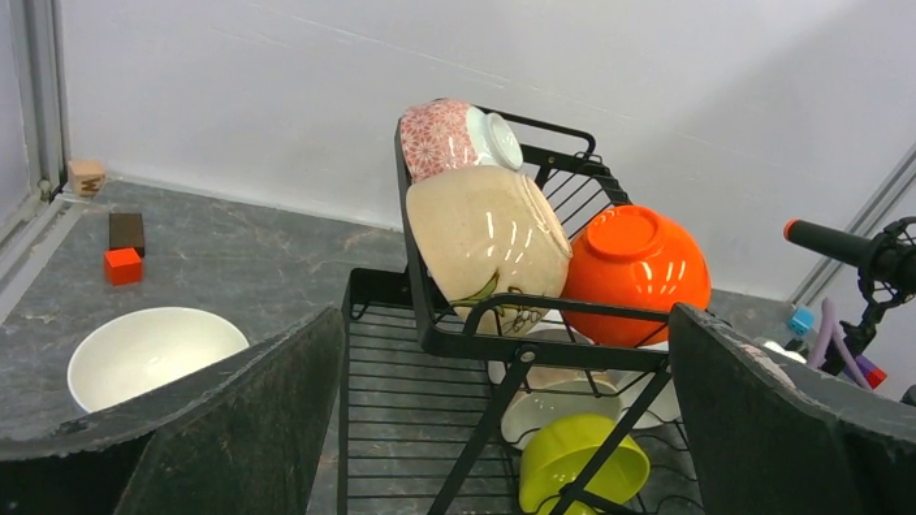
Along the gripper's pointing direction, how far is the fingertip plane from the lime green bowl located at <565, 442>? Answer: 82 millimetres.
how far the white bowl located at <159, 343> from gripper fingers Answer: 427 millimetres.
From the wrist camera, does the lime green bowl located at <565, 442> show up left or right of the gripper? Answer: Right.
